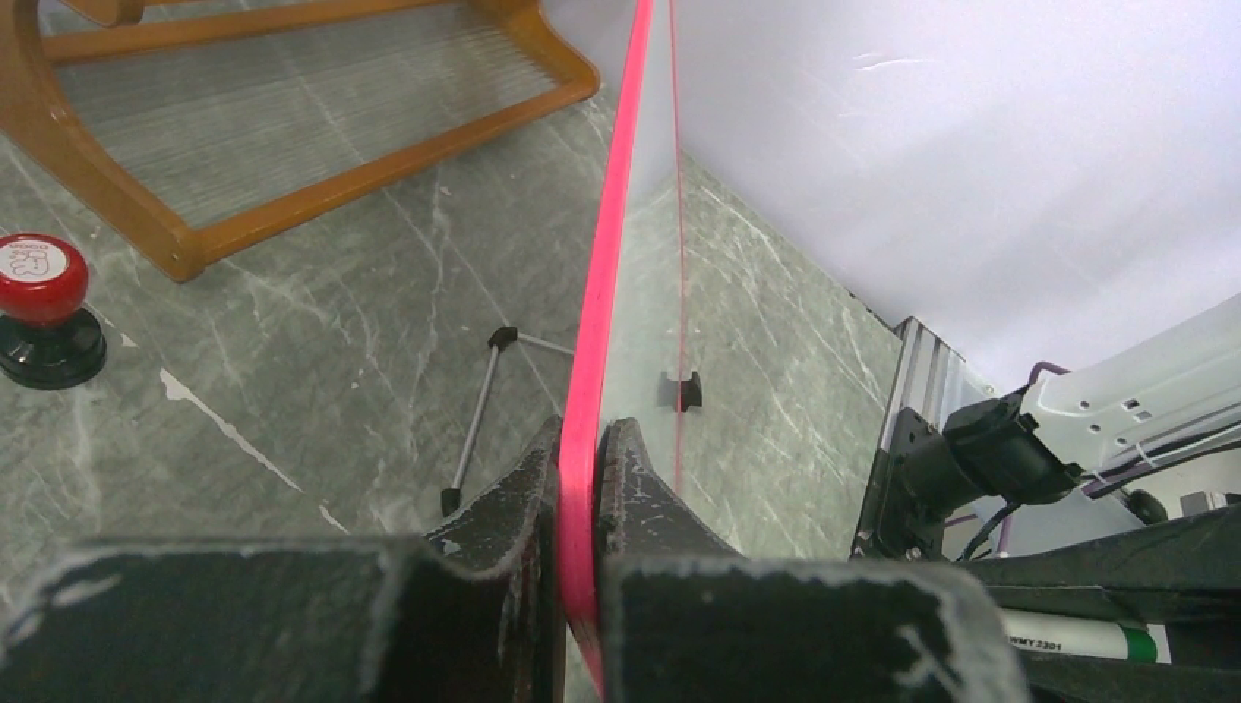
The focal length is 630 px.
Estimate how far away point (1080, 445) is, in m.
0.45
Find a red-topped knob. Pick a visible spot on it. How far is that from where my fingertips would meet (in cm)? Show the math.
Where the fingertips would meet: at (592, 430), depth ≈ 14.9 cm
Red-topped knob: at (44, 274), depth ≈ 26.6 cm
Forward = object depth - fingertip depth = 26.6 - 14.9 = 11.7 cm
Right of the fingertips ≈ -23.9 cm
Down from the fingertips ≈ -5.2 cm
Total distance = sqrt(forward^2 + right^2 + down^2) = sqrt(11.7^2 + (-23.9)^2 + (-5.2)^2) = 27.1 cm
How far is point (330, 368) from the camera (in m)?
0.39
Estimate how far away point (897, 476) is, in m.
0.59
